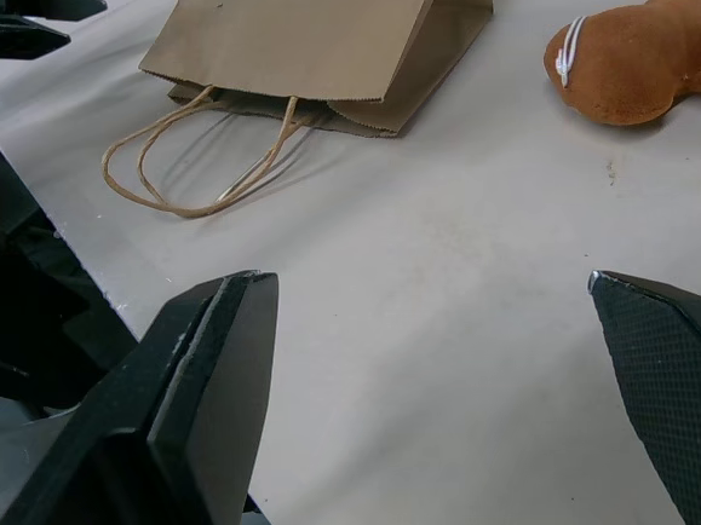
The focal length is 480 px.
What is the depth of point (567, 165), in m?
0.22
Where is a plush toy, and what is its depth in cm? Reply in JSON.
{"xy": [620, 64], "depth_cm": 21.0}
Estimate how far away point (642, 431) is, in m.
0.08
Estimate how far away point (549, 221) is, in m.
0.20
